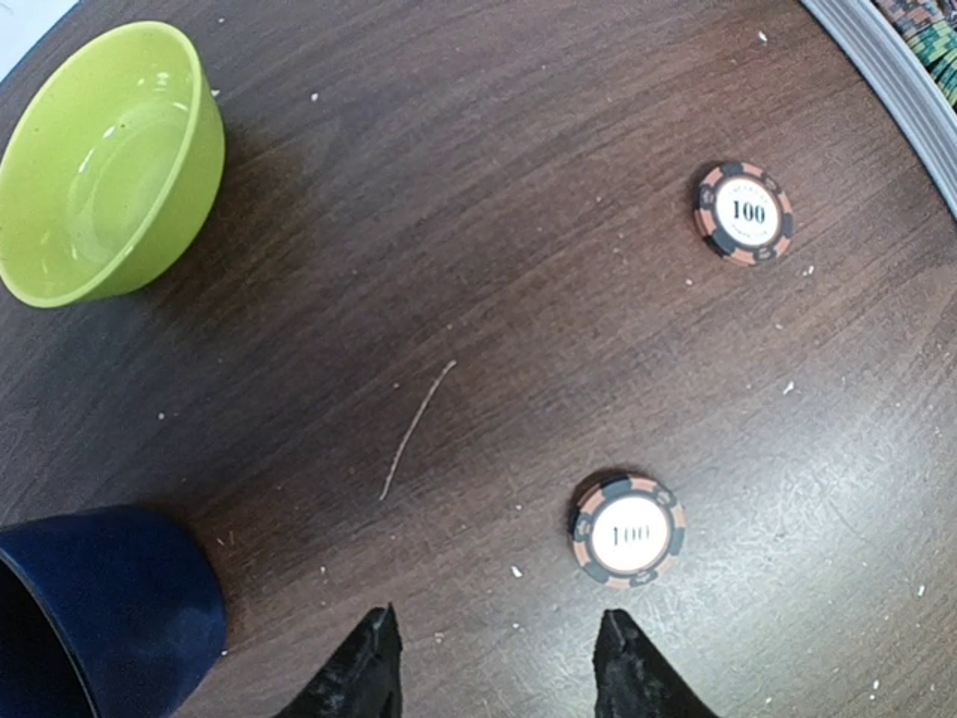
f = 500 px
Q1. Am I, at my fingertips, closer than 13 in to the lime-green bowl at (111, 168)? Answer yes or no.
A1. Yes

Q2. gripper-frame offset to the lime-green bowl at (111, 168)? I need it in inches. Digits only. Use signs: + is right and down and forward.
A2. [-6.7, -4.0, 4.9]

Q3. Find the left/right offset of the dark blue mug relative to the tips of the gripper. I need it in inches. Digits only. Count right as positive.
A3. -4.5

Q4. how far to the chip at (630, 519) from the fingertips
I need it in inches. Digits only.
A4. 3.3

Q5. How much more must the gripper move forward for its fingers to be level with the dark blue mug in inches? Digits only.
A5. 0.4

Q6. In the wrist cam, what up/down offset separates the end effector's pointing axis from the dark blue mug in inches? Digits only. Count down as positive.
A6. 0.8

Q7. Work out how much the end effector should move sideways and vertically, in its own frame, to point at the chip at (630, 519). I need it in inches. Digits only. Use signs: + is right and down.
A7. [1.8, 1.0]

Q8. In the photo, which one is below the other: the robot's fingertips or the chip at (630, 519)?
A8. The robot's fingertips

